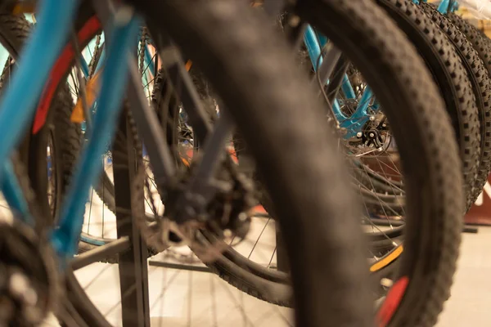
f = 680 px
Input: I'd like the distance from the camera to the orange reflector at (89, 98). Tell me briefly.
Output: Its depth is about 1205 mm.
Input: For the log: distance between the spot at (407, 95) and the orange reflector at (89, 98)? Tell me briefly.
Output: Just about 583 mm.
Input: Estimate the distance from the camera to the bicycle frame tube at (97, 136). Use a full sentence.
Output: The camera is 898 mm from the bicycle frame tube at (97, 136).
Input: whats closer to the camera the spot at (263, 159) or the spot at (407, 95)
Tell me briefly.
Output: Looks like the spot at (263, 159).
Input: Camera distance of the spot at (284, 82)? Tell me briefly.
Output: 675 mm or so.
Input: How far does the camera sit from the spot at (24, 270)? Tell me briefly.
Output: The spot at (24, 270) sits about 833 mm away.
